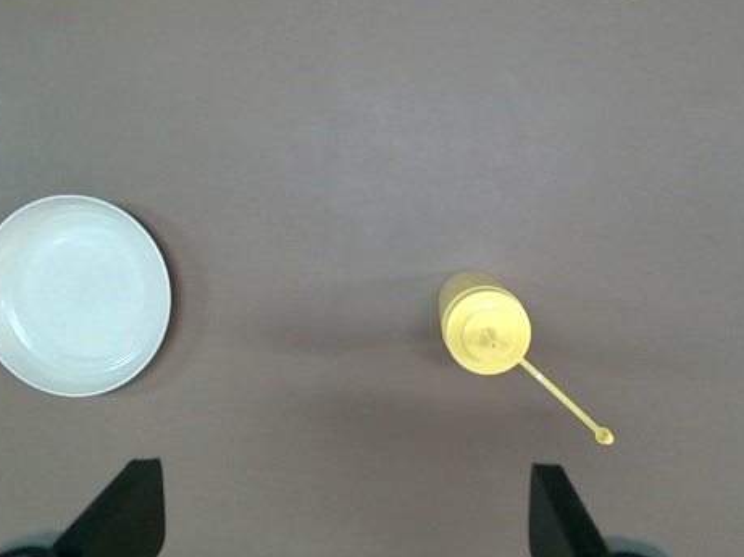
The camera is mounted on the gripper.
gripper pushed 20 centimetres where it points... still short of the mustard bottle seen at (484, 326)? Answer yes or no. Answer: yes
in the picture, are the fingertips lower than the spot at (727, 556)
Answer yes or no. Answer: no
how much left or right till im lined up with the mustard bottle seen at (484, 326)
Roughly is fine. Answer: right by 8 centimetres
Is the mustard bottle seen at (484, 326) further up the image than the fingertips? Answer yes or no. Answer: yes
